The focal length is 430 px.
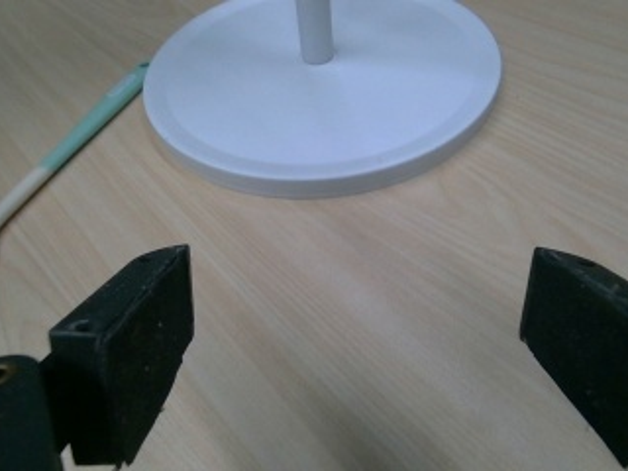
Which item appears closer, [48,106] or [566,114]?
[566,114]

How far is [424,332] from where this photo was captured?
0.513 ft

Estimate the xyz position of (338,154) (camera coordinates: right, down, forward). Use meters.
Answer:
(0.012, -0.039, 0.204)

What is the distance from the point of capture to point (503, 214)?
18.6 cm

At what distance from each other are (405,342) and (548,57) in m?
0.206

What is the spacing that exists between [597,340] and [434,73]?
0.195m

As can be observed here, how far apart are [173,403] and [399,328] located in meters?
0.085

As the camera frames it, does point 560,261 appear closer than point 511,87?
Yes

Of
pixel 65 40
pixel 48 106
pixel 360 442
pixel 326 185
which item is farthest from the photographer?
pixel 65 40

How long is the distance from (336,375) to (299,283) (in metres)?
0.041

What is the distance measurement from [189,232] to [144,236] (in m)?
0.021

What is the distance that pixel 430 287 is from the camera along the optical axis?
0.550ft

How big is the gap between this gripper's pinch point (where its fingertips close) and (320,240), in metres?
0.074

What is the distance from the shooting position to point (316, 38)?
0.238m

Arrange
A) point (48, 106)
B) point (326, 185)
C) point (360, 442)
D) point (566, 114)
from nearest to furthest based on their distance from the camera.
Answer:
1. point (360, 442)
2. point (326, 185)
3. point (566, 114)
4. point (48, 106)

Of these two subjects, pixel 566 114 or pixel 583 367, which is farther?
pixel 566 114

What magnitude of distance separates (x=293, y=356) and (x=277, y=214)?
6.8 cm

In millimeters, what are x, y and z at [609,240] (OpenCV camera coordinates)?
(121, 2, 174)

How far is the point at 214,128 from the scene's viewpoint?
0.732ft

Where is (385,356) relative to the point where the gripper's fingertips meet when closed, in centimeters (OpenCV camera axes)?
(1.6, 3.7, 4.0)

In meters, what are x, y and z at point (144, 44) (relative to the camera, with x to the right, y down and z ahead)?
(-0.122, -0.137, 0.304)

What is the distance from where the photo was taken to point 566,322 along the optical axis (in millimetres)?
82

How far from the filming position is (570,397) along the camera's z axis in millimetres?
82

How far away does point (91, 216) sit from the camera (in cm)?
20.7

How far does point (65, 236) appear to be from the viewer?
201 millimetres

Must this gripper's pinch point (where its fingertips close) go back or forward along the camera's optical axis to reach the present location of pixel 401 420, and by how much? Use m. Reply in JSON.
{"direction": "forward", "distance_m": 0.027}

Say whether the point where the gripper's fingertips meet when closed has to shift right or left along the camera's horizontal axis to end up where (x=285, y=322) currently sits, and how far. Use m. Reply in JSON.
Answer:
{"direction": "left", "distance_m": 0.020}
